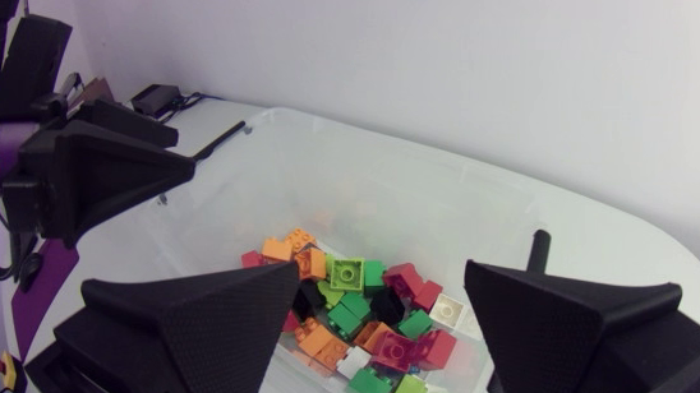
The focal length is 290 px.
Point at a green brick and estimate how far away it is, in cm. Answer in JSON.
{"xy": [348, 267], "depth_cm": 29.4}
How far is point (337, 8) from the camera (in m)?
0.42
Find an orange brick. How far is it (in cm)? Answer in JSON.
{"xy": [276, 252], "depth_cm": 29.7}
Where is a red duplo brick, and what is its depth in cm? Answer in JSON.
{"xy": [436, 342], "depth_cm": 23.4}
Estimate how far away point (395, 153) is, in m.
0.23
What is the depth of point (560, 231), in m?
0.38
